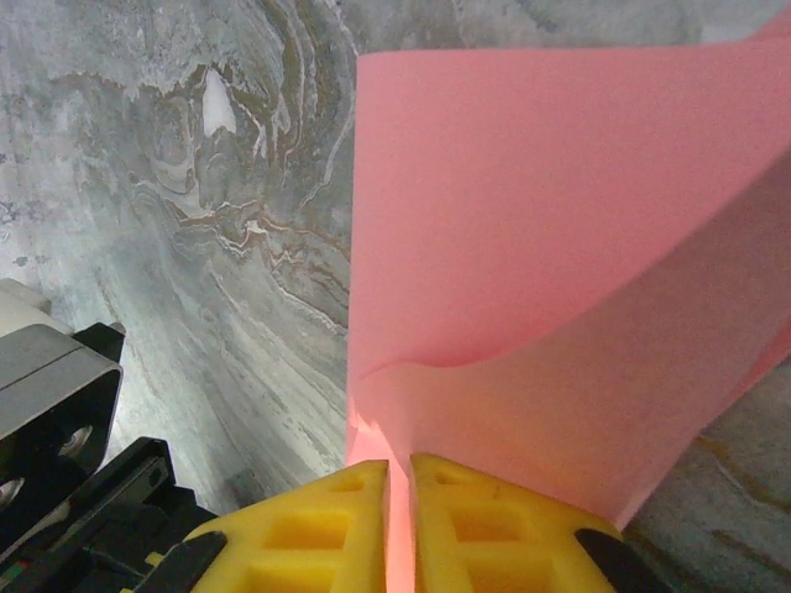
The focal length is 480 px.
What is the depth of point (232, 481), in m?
0.184
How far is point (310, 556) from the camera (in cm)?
5.9
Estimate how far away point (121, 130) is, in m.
0.208
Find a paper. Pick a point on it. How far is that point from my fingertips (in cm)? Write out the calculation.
Where the fingertips would meet: at (402, 479), depth ≈ 9.3 cm
Paper: at (572, 235), depth ≈ 6.2 cm
Ahead = object depth − fingertip depth = 6.2 − 9.3 = -3.1 cm
Right of the fingertips ≈ 2.2 cm
Down from the fingertips ≈ -4.3 cm
Total distance = √(ahead² + right² + down²) = √((-3.1)² + 2.2² + (-4.3)²) = 5.7 cm
